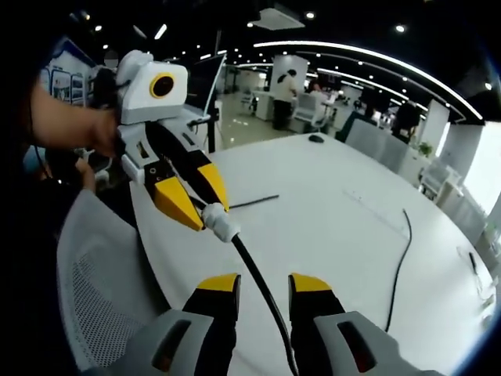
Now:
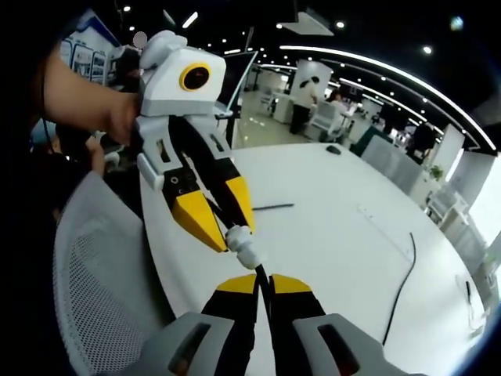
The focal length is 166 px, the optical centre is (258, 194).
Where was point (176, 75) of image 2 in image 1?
[146, 86]
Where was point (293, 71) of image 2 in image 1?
[270, 68]
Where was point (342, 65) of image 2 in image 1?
[318, 55]
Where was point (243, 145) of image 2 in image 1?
[226, 146]
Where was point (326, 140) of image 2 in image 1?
[310, 131]
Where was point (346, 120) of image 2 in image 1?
[328, 109]
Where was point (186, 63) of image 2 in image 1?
[153, 75]
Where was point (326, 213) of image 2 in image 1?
[314, 200]
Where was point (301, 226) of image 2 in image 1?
[289, 215]
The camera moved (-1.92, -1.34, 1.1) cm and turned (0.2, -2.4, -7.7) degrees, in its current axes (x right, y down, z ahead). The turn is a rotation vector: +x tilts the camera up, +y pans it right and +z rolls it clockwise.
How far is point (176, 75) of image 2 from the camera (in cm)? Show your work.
Match in image 1: (146, 86)
Lens distortion: too large to triangulate
Estimated depth ≈ 9.0 cm
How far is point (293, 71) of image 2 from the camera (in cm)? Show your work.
Match in image 1: (270, 68)
Lens distortion: too large to triangulate
Estimated depth ≈ 437.4 cm
